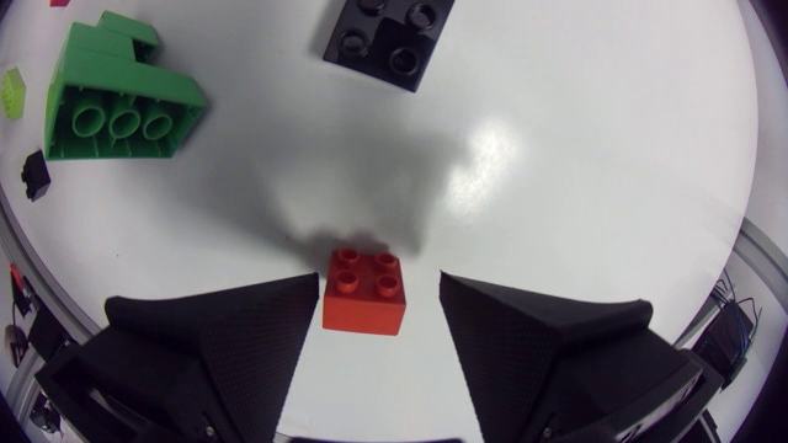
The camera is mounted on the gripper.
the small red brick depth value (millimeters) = 103
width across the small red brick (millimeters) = 30
